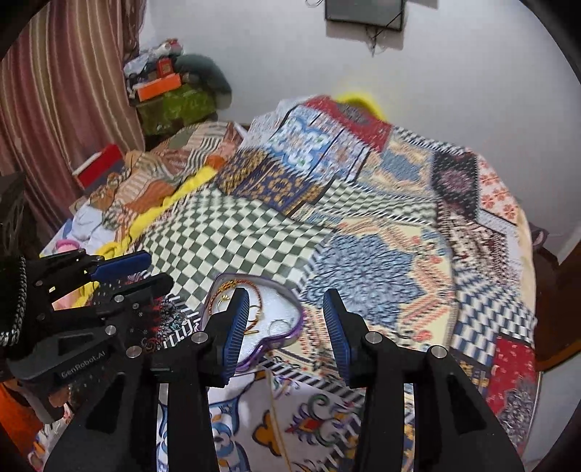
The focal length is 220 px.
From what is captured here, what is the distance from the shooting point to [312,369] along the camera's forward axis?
0.568 ft

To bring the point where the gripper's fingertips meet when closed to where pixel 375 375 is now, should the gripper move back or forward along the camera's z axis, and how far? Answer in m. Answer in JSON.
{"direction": "back", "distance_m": 0.071}

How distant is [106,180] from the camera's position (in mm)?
691

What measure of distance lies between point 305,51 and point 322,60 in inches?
4.46

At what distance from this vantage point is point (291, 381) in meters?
0.165

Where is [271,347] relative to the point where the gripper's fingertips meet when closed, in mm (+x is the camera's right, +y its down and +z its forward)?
(-12, 64, 64)

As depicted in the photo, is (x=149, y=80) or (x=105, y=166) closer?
(x=105, y=166)

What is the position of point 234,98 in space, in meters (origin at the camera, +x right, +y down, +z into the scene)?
(-0.347, -1.021, 1.356)

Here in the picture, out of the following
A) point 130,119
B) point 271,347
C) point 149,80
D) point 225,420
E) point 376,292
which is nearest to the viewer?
point 225,420

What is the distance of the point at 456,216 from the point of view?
0.317 meters

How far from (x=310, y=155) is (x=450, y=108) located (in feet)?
3.431

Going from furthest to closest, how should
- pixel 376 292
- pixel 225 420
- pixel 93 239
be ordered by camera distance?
1. pixel 93 239
2. pixel 376 292
3. pixel 225 420

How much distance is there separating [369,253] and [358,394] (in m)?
0.159

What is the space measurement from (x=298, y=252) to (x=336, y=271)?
5.0cm

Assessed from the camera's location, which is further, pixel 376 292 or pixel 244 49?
pixel 244 49

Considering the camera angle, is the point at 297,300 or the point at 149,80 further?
the point at 149,80

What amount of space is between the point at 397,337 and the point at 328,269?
106mm

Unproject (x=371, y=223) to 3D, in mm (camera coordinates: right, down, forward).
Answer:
(122, -24, 294)

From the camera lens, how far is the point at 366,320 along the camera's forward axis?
0.201m

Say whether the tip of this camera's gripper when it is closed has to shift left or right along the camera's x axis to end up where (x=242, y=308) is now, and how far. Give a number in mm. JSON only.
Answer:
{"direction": "left", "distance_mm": 20}

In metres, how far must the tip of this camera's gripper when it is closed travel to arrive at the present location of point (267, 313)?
0.085

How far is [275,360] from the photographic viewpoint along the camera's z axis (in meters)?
0.193

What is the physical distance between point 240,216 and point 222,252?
0.206ft

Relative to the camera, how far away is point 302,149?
1.455ft

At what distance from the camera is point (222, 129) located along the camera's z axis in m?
0.859

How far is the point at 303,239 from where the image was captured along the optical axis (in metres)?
0.278

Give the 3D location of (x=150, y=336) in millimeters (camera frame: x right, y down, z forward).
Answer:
(-149, 107, 203)
